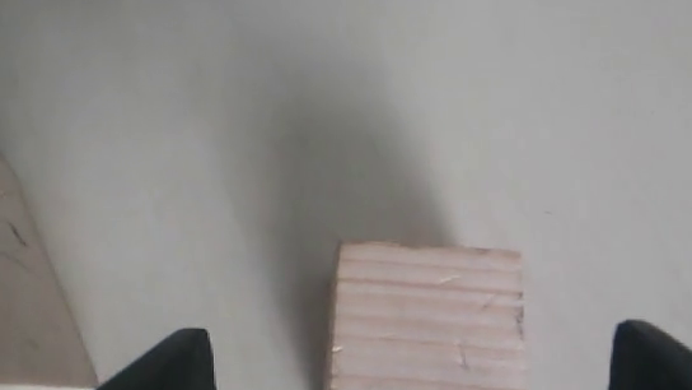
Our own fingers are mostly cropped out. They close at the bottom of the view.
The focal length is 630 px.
viewer distance to the small pale wood cube at (428, 351): 15.9 cm
left/right shift for the small pale wood cube at (428, 351): right: 0.5 cm
